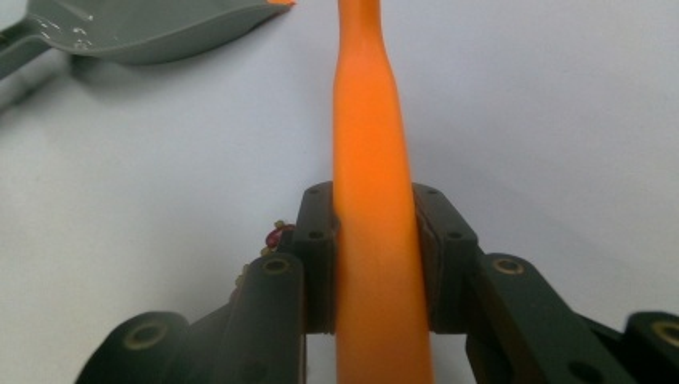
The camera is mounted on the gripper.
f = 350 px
What's the camera's distance to the spot at pixel (345,244)?
Answer: approximately 8.3 centimeters
what's the gap in depth from the spot at pixel (393,60) to the spot at pixel (119,106)
Answer: approximately 3.1 centimeters
Where along the depth axis is the spot at pixel (37,335), counting from the camera?
Answer: approximately 17.1 centimeters
Report the depth value at the spot at pixel (271,18).
Answer: approximately 24.2 centimeters
